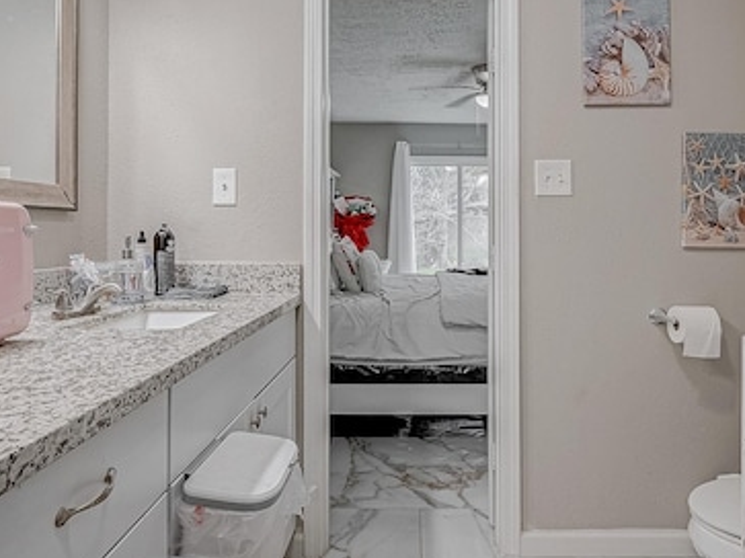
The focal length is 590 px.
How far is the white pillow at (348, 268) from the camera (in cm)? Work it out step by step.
Edge pixels: (341, 239), (349, 292)
Real span ~ 29.2 cm
Span in the image = sqrt((349 - 341)**2 + (292 - 239)**2) = 54 px
Depth = focal length * real span / span in the image = 590 * 29.2 / 54 = 319.0 cm
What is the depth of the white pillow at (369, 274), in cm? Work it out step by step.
Edge pixels: (366, 249), (374, 293)
Real span ~ 24.5 cm
Span in the image = sqrt((374 - 366)**2 + (293 - 249)**2) = 45 px
Depth = focal length * real span / span in the image = 590 * 24.5 / 45 = 321.2 cm
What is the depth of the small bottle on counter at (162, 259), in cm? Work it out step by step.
Edge pixels: (163, 224), (163, 294)
Real span ~ 21.6 cm
Span in the image = 294 - 224 = 70 px
Depth = focal length * real span / span in the image = 590 * 21.6 / 70 = 182.1 cm
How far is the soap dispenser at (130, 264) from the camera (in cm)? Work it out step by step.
Edge pixels: (131, 236), (128, 300)
Real span ~ 18.2 cm
Span in the image = sqrt((131 - 128)**2 + (300 - 236)**2) = 64 px
Depth = focal length * real span / span in the image = 590 * 18.2 / 64 = 167.8 cm
